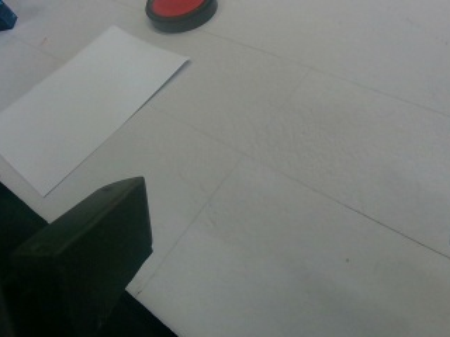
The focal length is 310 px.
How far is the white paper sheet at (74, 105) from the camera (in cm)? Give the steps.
True size ≈ 14.8 cm
Opposite edges: (11, 164), (143, 42)
Apparent size = √((143 - 11)² + (164 - 42)²) = 180 px
Depth = focal length × true size / apparent size = 310 × 14.8 / 180 = 25.5 cm
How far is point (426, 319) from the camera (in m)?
0.147
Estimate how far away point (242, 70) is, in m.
0.249
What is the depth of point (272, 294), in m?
0.162
